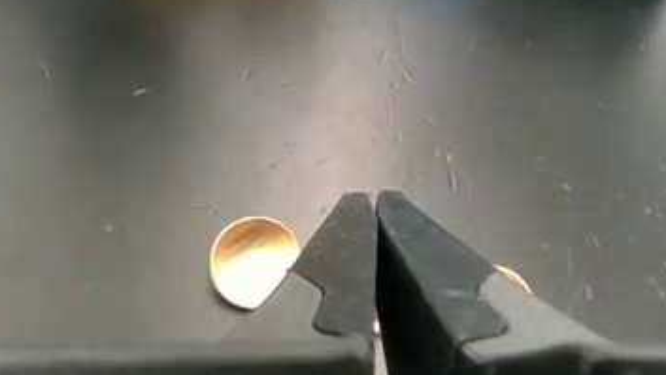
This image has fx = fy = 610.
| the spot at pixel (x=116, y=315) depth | 0.266 m |
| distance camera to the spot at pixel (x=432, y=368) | 0.075 m |
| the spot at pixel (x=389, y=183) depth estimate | 0.315 m |
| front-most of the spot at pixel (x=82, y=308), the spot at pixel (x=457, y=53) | The spot at pixel (x=82, y=308) |
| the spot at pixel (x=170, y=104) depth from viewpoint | 0.315 m |
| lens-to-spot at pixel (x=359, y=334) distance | 0.062 m |
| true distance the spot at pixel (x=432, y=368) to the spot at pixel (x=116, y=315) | 0.221 m |
